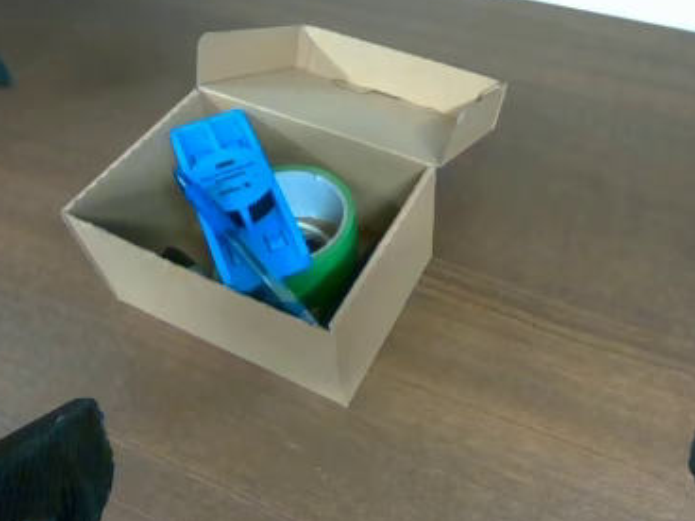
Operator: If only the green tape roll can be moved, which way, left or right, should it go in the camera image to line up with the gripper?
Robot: right
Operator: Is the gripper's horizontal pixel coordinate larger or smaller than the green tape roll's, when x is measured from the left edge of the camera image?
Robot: larger
